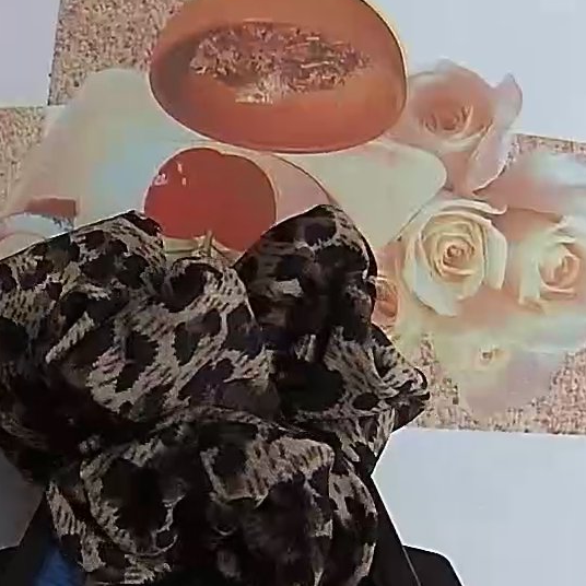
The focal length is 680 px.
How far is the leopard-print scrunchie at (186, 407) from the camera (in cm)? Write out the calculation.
Physical size ≈ 6.3 cm
Edges: (74, 570), (397, 350)
Size in the image = sqrt((397 - 74)^2 + (570 - 350)^2) = 391 px
Distance = focal length * physical size / size in the image = 680 * 6.3 / 391 = 11.0 cm
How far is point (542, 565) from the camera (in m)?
0.130
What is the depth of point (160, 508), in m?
0.093
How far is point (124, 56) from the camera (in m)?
0.136
